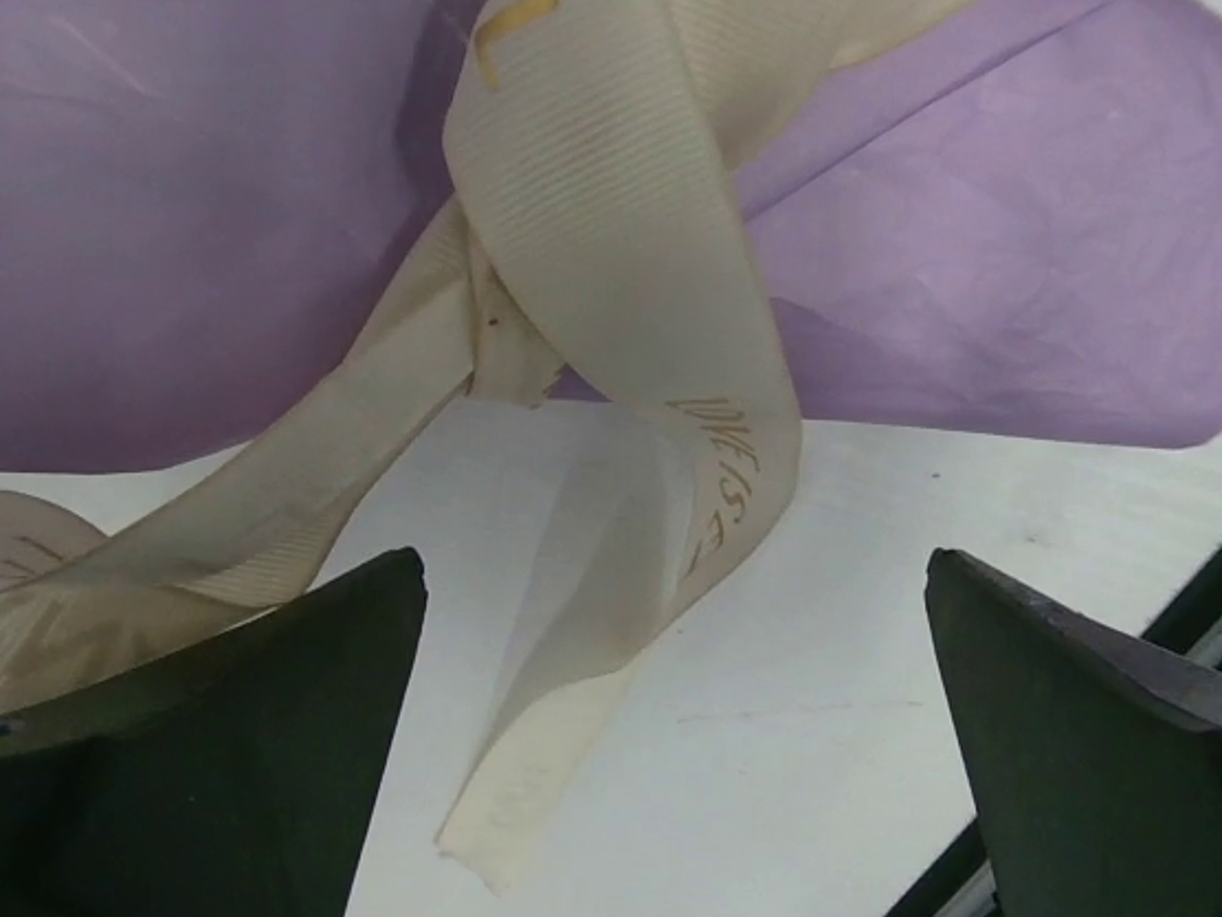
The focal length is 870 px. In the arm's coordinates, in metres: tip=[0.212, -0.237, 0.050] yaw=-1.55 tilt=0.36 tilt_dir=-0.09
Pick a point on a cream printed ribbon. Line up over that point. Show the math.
Cream printed ribbon: pixel (640, 58)
Spot straight below the gripper: (669, 468)
Offset right in the picture ≈ -0.003 m
Offset up in the picture ≈ 0.083 m
Picture right, in the arm's axes = (cos(yaw), sin(yaw)) = (cos(-1.55), sin(-1.55)) = (0.021, -1.000)
Picture up, in the arm's axes = (-sin(yaw), cos(yaw)) = (1.000, 0.021)
Move = offset right × picture right + offset up × picture up = -0.003 × (0.021, -1.000) + 0.083 × (1.000, 0.021) = (0.083, 0.005) m
Target = tip + move = (0.212, -0.237) + (0.083, 0.005) = (0.295, -0.232) m
Distance to move = √(0.083² + 0.005²) = 0.083 m
Lined up before the move (within 0.02 m)? 0.083 ≥ 0.02, so no
